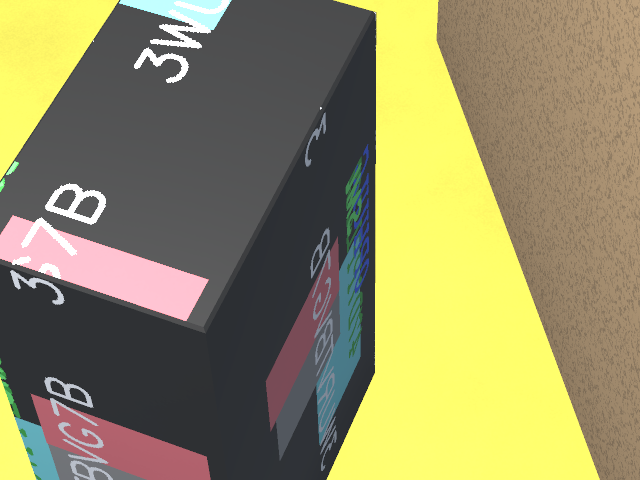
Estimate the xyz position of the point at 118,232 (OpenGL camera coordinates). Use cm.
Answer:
(-4.2, 0.2, -34.2)

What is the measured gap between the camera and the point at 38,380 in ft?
1.23

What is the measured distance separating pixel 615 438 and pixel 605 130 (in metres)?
0.10

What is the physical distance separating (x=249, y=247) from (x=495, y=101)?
0.20 metres

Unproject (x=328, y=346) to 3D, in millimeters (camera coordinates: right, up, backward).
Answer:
(2, -28, -435)

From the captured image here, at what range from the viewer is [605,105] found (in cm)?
40.7

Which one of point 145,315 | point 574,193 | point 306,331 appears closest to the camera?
point 145,315

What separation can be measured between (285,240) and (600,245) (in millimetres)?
110

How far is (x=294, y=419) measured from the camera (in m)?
0.42

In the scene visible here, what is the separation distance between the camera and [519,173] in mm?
508

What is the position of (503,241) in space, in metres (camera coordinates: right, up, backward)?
(0.060, 0.000, -0.537)

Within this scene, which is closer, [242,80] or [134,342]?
[134,342]

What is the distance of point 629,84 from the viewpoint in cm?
38.5

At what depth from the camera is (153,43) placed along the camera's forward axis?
37.3cm

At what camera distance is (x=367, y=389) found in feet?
1.66

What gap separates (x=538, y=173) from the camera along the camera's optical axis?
0.48 m

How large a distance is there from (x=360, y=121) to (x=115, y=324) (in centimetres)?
8.9

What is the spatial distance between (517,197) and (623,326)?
96mm

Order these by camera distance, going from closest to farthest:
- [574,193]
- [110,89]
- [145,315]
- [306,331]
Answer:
[145,315], [110,89], [306,331], [574,193]

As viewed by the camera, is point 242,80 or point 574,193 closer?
point 242,80

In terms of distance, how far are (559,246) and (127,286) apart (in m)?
0.18

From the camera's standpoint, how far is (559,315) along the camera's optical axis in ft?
1.62

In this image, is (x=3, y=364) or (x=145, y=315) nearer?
(x=145, y=315)
